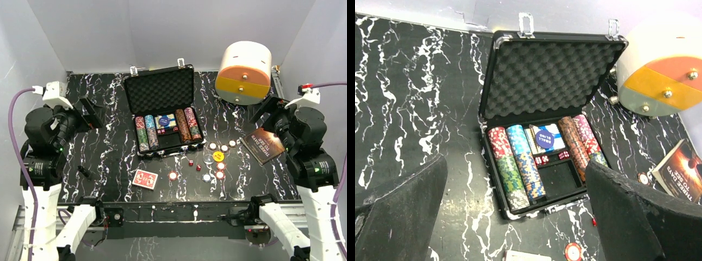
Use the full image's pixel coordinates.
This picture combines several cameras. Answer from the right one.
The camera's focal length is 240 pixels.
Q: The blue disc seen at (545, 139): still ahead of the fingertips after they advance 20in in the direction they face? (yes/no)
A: No.
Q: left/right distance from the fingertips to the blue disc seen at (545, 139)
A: 0.067m to the right.
